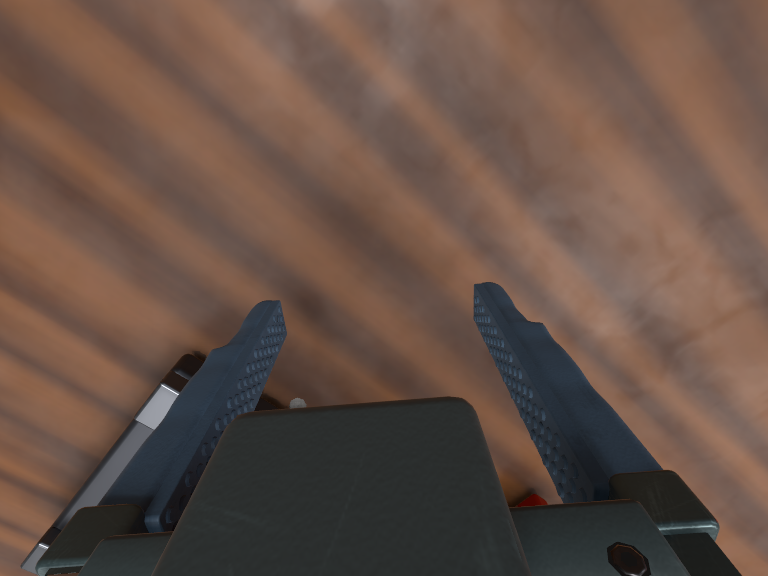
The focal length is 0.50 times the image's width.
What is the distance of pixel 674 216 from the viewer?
0.652 feet

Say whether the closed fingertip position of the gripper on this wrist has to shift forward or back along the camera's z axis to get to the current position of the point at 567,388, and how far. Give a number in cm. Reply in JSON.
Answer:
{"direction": "back", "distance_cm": 7.2}

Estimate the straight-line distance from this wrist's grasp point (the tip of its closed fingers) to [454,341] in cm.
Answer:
7.4

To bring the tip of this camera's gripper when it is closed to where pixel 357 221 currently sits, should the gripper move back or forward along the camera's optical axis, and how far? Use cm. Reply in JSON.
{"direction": "forward", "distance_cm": 2.9}

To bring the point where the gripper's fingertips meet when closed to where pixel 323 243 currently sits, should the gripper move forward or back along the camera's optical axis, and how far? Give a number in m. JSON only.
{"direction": "forward", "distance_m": 0.033}

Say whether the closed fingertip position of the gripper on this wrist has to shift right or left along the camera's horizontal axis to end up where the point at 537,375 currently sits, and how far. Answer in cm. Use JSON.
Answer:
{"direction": "right", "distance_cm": 4.3}

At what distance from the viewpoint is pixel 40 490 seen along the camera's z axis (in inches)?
10.47

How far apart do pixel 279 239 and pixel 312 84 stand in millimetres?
74

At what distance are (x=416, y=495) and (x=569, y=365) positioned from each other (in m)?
0.08

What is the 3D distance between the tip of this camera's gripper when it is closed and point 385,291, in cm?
4.5

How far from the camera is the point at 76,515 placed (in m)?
0.07

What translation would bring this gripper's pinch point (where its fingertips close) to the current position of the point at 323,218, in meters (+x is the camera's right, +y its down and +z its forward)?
(-0.028, -0.044, 0.028)

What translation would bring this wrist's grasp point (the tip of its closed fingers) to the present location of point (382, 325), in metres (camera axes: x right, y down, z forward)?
(0.002, 0.012, 0.052)

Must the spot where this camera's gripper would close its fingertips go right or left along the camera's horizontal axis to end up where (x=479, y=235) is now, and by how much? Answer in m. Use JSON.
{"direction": "right", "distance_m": 0.051}

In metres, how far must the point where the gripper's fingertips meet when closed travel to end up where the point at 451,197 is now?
0.07

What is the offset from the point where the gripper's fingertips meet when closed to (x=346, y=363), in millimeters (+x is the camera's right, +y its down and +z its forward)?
(-19, 35, 62)

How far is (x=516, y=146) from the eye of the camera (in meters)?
0.18

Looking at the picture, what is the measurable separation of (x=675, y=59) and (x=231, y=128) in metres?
0.20

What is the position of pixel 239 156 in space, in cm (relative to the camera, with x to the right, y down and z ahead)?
(-6.8, -6.2, 18.5)

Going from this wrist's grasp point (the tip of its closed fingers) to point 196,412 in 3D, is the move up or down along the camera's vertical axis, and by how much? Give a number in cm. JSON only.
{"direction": "down", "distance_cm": 2.3}
